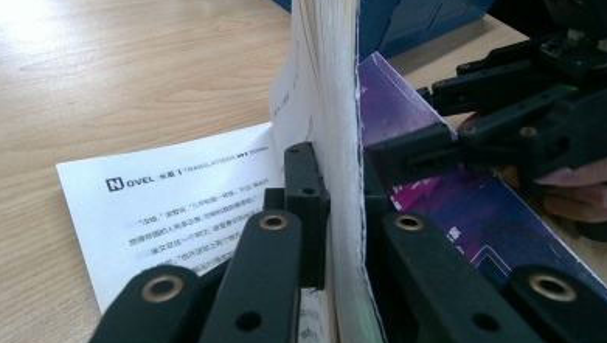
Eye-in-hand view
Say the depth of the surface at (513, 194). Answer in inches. Its depth is about 6.2 inches.
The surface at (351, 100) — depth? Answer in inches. The camera is 3.3 inches from the surface at (351, 100).
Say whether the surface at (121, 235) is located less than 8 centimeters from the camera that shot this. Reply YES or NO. NO
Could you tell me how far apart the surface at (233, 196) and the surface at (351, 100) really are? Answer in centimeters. That's roughly 9.3 centimeters.
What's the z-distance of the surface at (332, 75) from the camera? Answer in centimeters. 8.6 centimeters from the camera.
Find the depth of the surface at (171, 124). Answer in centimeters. The surface at (171, 124) sits about 18.0 centimeters away.
